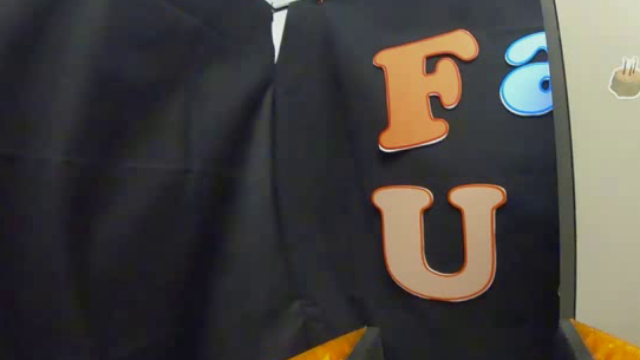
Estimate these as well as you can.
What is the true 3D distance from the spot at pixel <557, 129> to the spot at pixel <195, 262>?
730 mm
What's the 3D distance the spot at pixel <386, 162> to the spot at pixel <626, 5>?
669 mm
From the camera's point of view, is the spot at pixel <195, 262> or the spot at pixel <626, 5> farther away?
the spot at pixel <195, 262>
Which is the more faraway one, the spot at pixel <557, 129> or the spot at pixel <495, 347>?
the spot at pixel <495, 347>
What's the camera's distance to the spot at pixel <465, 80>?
804 mm
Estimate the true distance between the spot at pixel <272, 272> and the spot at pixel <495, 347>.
556 mm
